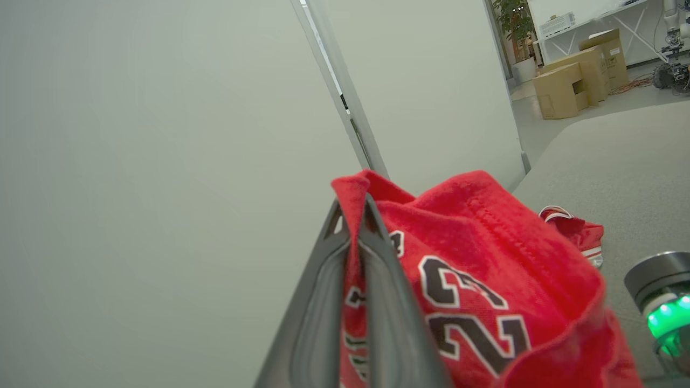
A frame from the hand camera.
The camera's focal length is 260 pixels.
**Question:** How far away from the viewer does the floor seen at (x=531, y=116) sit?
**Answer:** The camera is 109.3 inches from the floor seen at (x=531, y=116).

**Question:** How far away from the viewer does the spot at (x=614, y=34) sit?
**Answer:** The camera is 86.2 inches from the spot at (x=614, y=34).

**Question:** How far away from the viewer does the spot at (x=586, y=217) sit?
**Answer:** The camera is 21.3 inches from the spot at (x=586, y=217).

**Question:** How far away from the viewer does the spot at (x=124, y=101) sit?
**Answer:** The camera is 17.6 inches from the spot at (x=124, y=101).

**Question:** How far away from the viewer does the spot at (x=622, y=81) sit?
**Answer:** The camera is 91.0 inches from the spot at (x=622, y=81).

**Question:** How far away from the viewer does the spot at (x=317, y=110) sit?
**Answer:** The camera is 27.1 inches from the spot at (x=317, y=110).

